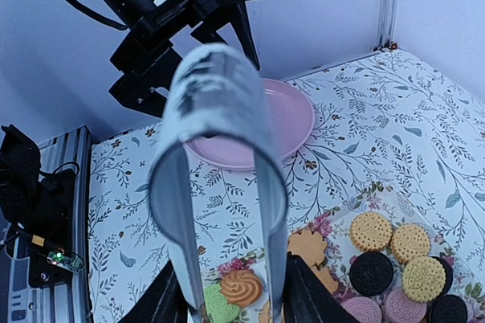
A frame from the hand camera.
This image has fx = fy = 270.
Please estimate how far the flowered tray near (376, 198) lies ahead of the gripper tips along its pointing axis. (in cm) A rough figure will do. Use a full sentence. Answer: Along the tool axis, the flowered tray near (376, 198) sits beyond the tool tip by 16 cm.
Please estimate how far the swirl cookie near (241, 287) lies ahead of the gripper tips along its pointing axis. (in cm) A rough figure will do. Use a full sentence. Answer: Along the tool axis, the swirl cookie near (241, 287) sits beyond the tool tip by 8 cm.
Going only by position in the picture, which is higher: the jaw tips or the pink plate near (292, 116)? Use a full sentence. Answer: The pink plate near (292, 116) is higher in the picture.
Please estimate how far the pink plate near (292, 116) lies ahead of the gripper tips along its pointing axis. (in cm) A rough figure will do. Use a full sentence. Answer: Along the tool axis, the pink plate near (292, 116) sits beyond the tool tip by 32 cm.
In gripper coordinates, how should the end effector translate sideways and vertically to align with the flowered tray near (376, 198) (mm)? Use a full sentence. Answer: In the tool frame, pointing the fingers straight at the flowered tray near (376, 198) calls for a shift of 175 mm right and 112 mm down.
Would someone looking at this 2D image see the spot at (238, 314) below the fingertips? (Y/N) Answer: Y.
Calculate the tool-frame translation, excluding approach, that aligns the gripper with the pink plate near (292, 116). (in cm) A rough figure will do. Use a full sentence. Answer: The sideways and vertical offset from the gripper's axis to the pink plate near (292, 116) is 9 cm right and 7 cm down.
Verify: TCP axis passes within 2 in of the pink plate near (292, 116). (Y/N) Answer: N.
